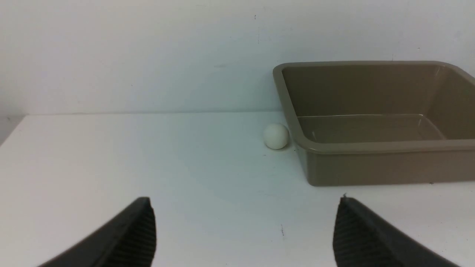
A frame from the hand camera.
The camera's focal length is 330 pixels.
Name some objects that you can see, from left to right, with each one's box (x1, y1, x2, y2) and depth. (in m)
1. white ball: [263, 123, 289, 149], 0.514 m
2. brown open bin: [273, 61, 475, 186], 0.579 m

